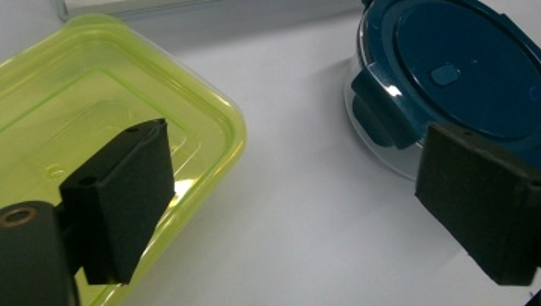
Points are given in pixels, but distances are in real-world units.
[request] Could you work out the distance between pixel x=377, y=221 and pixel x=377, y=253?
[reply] 2.1 centimeters.
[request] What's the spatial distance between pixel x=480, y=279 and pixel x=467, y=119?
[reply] 11.4 centimeters.
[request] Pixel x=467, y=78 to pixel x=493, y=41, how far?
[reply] 5.3 centimeters.
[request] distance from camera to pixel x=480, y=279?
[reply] 21.8 centimeters.
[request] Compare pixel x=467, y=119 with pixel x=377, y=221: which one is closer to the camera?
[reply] Pixel x=467, y=119.
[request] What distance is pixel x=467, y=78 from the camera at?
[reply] 19.5 centimeters.
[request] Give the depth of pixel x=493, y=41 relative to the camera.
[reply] 22.1 centimeters.
